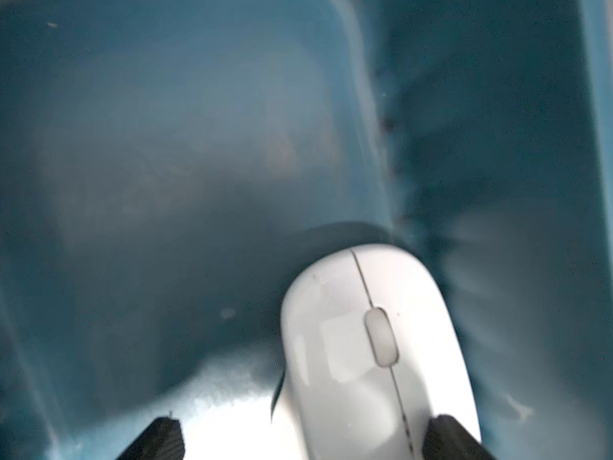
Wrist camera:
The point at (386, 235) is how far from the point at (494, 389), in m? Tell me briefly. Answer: approx 0.055 m
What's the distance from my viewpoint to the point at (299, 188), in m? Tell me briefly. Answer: 0.113 m from the camera.
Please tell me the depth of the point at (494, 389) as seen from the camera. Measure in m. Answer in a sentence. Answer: The depth is 0.101 m.
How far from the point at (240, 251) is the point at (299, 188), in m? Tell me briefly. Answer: 0.027 m
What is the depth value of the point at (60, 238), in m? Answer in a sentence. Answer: It's 0.099 m away.
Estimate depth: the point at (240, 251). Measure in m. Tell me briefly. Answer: Estimated at 0.110 m.
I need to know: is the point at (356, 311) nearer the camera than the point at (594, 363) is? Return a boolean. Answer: False
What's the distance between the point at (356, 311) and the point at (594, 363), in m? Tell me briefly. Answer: Close to 0.052 m.
